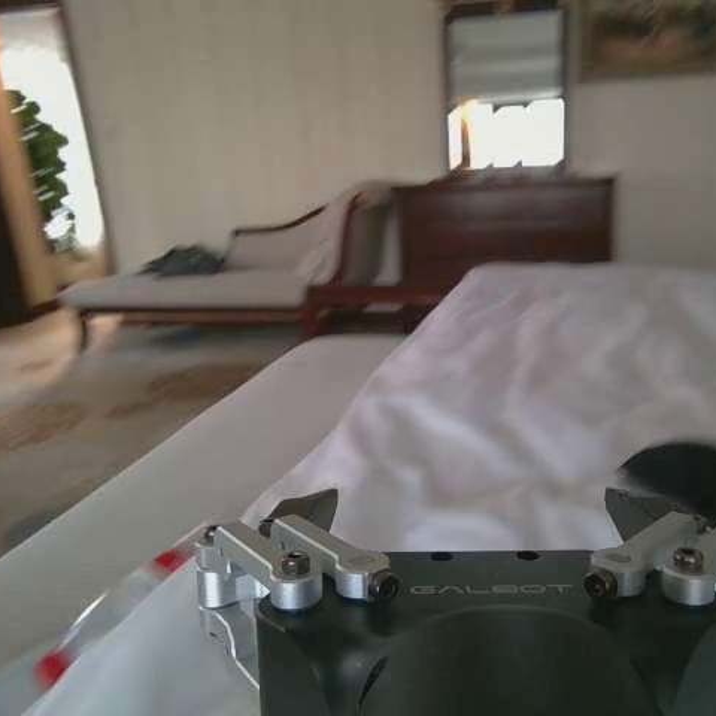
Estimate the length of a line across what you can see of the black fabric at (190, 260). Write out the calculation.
Physical span ≈ 48.7 cm
Edge pixels: (146, 263), (223, 258)
Span in the image = √((223 - 146)² + (263 - 258)²) = 77 px
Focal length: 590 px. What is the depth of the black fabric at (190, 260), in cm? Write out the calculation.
Distance from the camera = focal length · physical span / span in the image = 590 · 48.7 / 77 = 373.2 cm
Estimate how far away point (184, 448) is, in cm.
103.0
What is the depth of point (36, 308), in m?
4.385
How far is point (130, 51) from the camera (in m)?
3.575
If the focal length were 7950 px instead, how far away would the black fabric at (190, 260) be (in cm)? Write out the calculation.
Distance from the camera = focal length · physical span / span in the image = 7950 · 48.7 / 77 = 5028.1 cm
